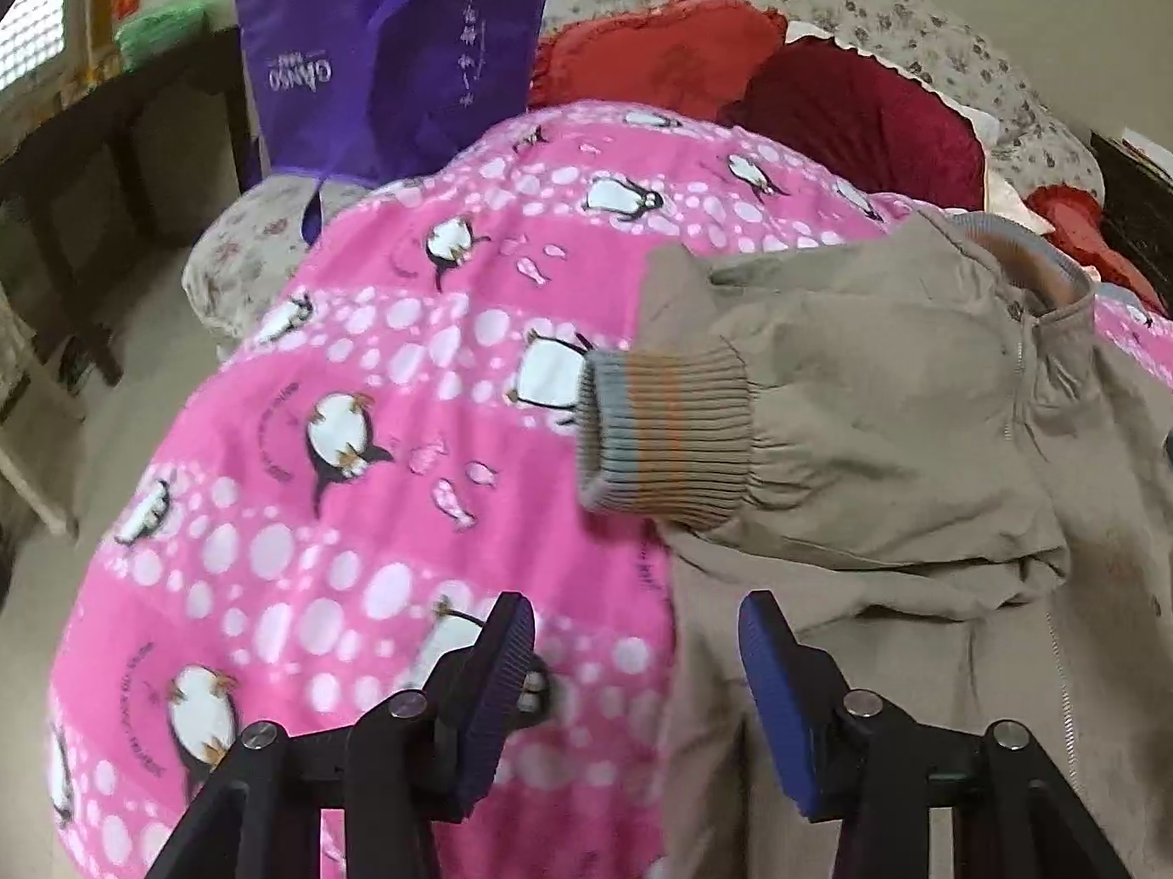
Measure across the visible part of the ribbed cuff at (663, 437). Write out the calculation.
Real size ≈ 6.1 cm
Endpoints: (579, 440), (750, 434)
Size in the image = √((750 - 579)² + (440 - 434)²) = 171 px
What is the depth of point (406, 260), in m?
0.270
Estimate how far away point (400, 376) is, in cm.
22.7
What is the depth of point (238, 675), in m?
0.143
